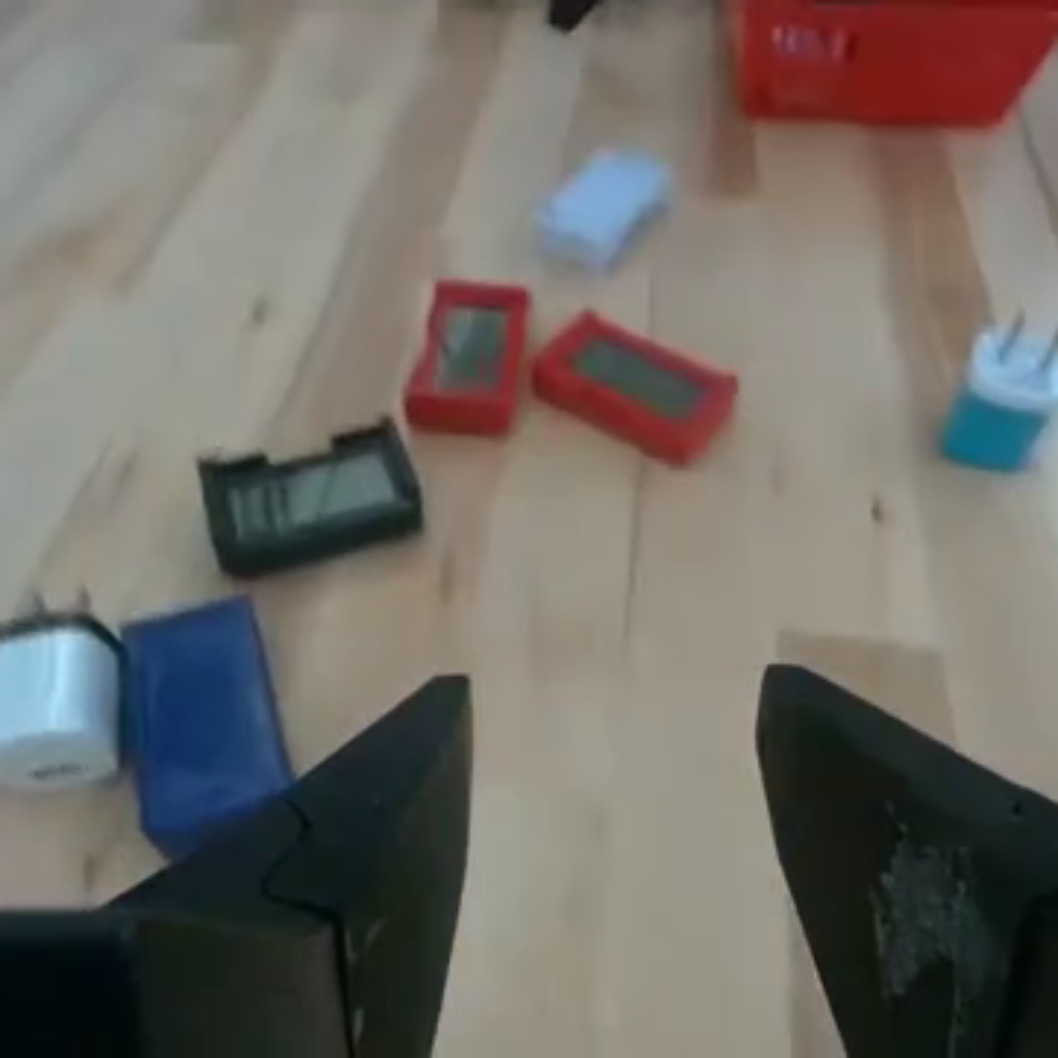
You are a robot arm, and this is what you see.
If you nudge a selection box from the black display to the white charger on this image using arrow keys, do you press right or left?
Left

Suppose a caption reads 'the black display appears on the right side of the white charger'. Is the caption correct?
Yes

